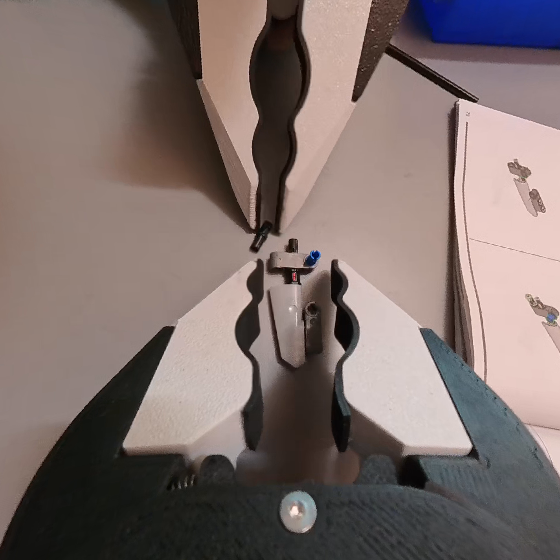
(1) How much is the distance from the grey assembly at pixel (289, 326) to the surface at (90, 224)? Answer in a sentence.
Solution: The actual distance between the grey assembly at pixel (289, 326) and the surface at (90, 224) is close to 105mm.
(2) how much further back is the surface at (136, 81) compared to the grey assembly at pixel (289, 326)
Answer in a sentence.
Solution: The extra depth of the surface at (136, 81) over the grey assembly at pixel (289, 326) is 38mm.
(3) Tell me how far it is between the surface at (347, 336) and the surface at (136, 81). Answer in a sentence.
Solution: The distance from the surface at (347, 336) to the surface at (136, 81) is 184mm.
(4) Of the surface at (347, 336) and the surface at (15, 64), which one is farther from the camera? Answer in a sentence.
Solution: Comparing the surface at (347, 336) and the surface at (15, 64), the more distant object is the surface at (15, 64).
